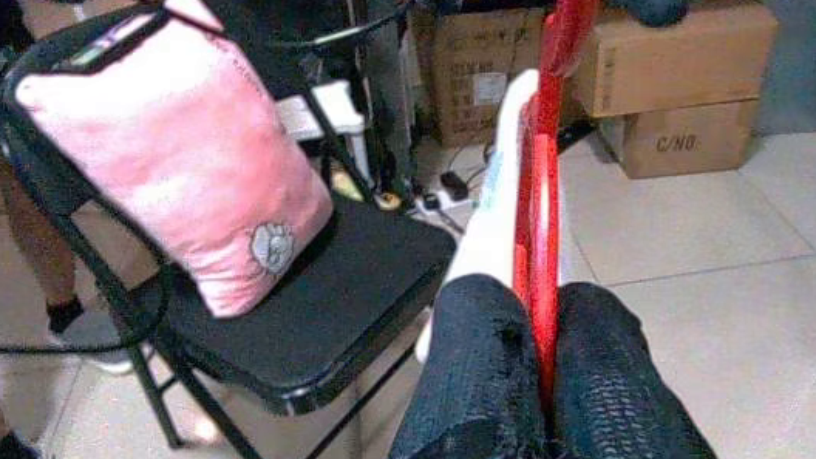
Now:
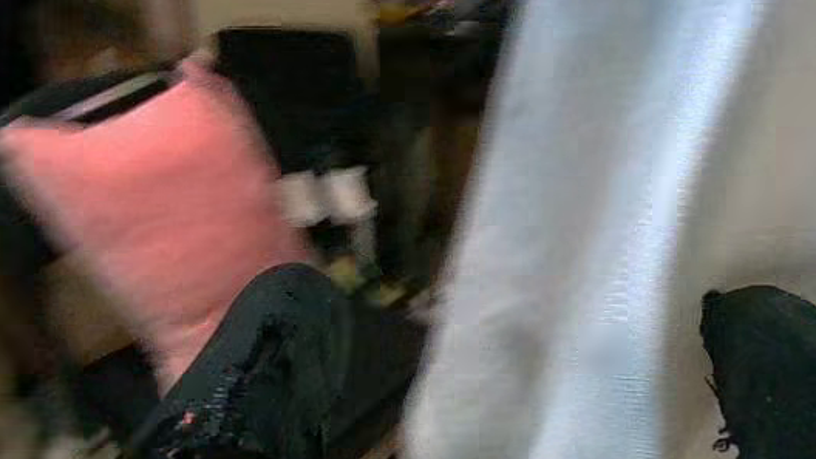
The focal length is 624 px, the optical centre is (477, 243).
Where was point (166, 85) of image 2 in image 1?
[159, 24]
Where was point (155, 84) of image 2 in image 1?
[149, 23]
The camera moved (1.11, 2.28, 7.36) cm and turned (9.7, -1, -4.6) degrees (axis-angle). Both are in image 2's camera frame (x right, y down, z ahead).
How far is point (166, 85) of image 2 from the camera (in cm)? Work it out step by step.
Match in image 1: (159, 24)
Lens distortion: small
Corrected for the turn = (159, 24) rotated by (-9.7, 1, 4.6) degrees = (200, 116)
Shift in x = 200 − 166 = 34 px
Pixels from centre = 200 − 477 = -277 px
Depth = (focal length × move right − pixels from centre × move ahead) ÷ shift = (624 × 1.11 − (-277) × 7.36) ÷ 34 = (692.64 − (-2038.72)) ÷ 34 = 2731.36 ÷ 34 = 80.3 cm
